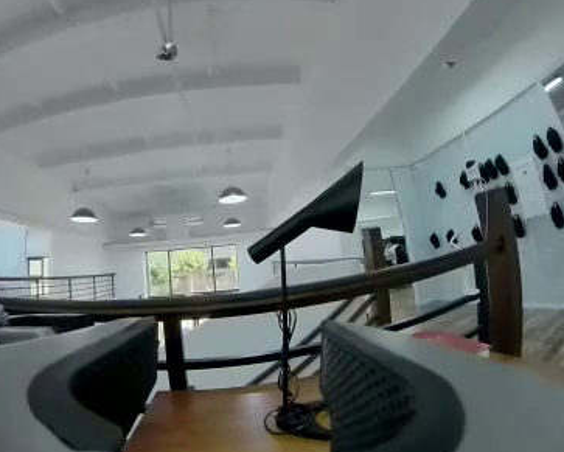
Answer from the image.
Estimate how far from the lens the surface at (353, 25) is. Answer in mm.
1971 mm
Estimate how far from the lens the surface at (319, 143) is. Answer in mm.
3469 mm
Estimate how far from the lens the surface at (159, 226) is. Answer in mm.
6699 mm
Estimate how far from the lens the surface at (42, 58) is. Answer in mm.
1608 mm
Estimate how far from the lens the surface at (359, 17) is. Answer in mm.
1836 mm
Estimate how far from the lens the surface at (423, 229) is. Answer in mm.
4055 mm
